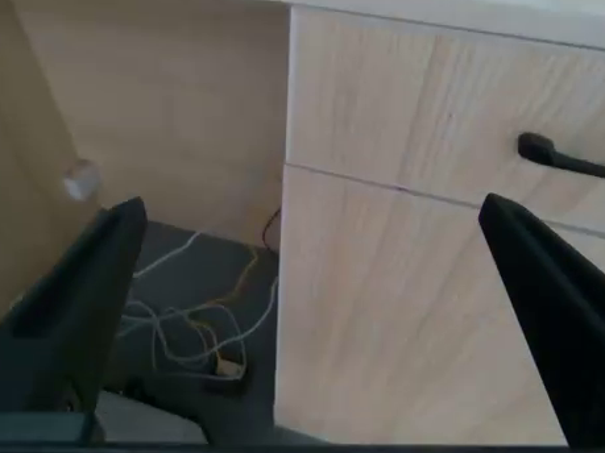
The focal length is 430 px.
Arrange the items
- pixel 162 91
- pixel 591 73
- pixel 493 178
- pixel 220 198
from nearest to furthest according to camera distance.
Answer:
pixel 591 73, pixel 493 178, pixel 162 91, pixel 220 198

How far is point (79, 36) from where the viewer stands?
95.2 cm

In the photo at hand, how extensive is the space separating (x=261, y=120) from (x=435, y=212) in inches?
28.11

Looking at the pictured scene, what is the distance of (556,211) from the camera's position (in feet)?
1.144

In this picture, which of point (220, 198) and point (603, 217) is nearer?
point (603, 217)

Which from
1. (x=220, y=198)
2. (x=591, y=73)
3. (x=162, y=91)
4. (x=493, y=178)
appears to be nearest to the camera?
(x=591, y=73)

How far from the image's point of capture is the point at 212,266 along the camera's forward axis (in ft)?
4.158

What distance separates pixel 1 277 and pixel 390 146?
116.9cm

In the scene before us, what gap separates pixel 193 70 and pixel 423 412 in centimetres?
85.7

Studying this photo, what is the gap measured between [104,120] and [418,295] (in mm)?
1004

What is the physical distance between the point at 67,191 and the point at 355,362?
1016 mm

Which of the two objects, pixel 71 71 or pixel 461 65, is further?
pixel 71 71

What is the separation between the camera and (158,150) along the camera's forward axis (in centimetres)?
118.5

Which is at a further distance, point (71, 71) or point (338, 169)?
point (71, 71)

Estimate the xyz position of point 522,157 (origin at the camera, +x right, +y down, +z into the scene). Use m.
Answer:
(0.151, -0.048, 0.301)

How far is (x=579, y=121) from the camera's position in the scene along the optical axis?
0.933 feet

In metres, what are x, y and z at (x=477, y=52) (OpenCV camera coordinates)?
(0.105, -0.106, 0.263)

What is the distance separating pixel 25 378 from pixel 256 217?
1.254 meters

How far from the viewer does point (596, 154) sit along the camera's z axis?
300mm

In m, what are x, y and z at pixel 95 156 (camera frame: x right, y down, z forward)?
(-0.631, -0.214, 1.271)

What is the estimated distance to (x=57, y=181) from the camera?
1.195 meters

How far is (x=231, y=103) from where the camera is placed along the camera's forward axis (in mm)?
1001

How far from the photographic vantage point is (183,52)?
0.924m
